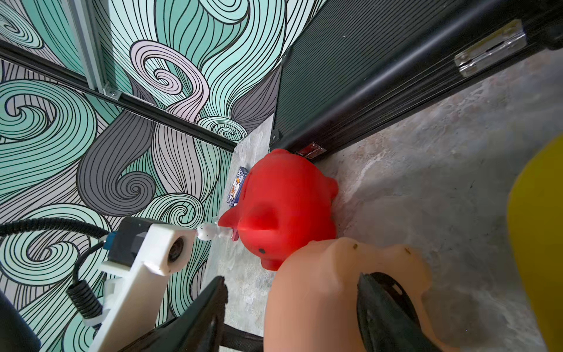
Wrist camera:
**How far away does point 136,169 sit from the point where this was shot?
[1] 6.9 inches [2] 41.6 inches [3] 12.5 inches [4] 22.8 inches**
[4] 22.8 inches

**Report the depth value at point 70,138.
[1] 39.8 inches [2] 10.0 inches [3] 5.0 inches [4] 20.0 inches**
[4] 20.0 inches

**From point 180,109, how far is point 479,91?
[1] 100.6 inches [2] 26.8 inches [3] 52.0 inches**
[2] 26.8 inches

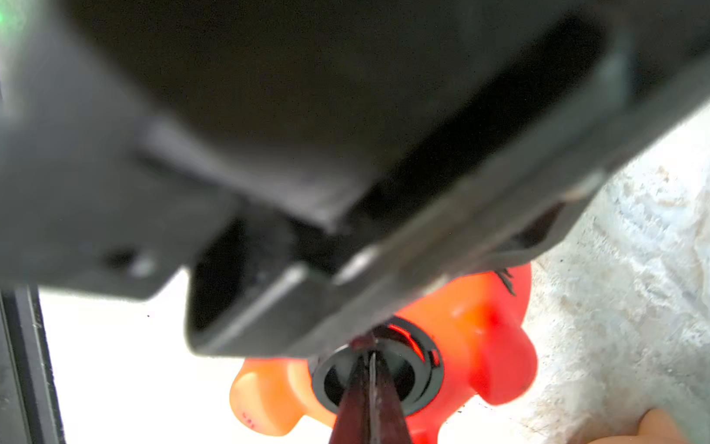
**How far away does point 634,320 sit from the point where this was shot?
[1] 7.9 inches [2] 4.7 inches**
[1] 7.9 inches

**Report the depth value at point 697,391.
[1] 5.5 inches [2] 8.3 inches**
[2] 8.3 inches

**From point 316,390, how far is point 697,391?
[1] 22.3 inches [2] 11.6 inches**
[2] 11.6 inches

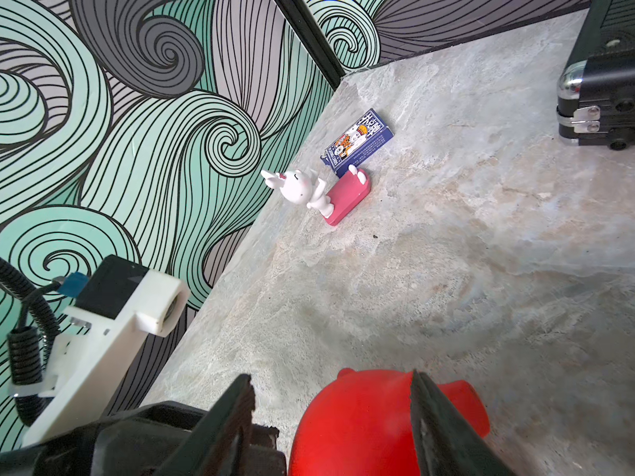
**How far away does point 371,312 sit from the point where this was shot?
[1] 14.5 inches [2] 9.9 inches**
[2] 9.9 inches

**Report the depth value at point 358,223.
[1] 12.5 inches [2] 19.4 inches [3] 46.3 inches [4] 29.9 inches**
[1] 12.5 inches

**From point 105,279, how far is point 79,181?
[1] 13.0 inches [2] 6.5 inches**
[1] 13.0 inches

